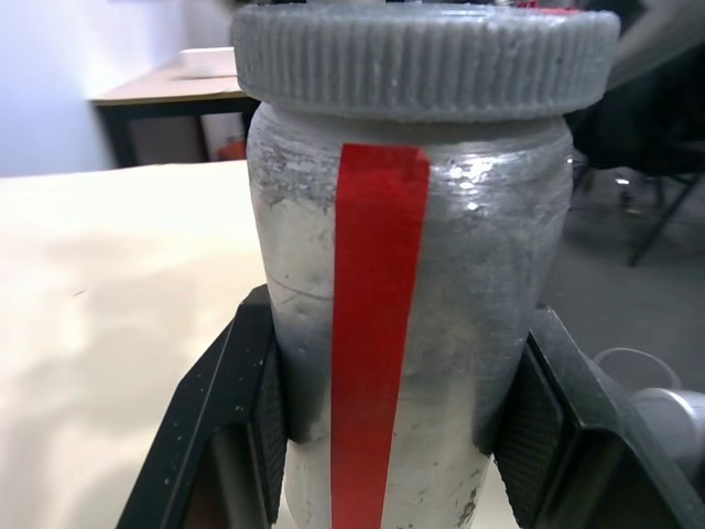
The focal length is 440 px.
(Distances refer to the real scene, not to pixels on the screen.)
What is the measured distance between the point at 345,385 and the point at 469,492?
0.038 meters

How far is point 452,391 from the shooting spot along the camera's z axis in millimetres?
63

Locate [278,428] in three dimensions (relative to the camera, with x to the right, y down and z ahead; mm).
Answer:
(-12, 26, 71)

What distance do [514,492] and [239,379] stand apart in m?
0.048

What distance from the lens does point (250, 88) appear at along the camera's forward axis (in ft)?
0.194

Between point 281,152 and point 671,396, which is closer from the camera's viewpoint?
point 281,152

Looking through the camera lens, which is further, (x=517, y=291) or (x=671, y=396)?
(x=671, y=396)

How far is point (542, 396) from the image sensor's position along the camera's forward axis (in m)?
0.062

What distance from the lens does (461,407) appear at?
6.5 cm

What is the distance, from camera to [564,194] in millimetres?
60

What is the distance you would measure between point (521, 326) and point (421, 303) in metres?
0.017

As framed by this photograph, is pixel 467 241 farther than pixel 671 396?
No

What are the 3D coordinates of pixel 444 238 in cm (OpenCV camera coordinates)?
(1.2, -0.4, 5.4)

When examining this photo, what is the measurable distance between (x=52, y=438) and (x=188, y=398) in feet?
0.895

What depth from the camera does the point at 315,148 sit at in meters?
0.056

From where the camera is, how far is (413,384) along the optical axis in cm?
6.2

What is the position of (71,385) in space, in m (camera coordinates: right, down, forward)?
(-0.194, 0.082, 0.303)

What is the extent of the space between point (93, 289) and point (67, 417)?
0.517 ft

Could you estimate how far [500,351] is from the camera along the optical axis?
6.2 cm

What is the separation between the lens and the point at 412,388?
0.062 meters
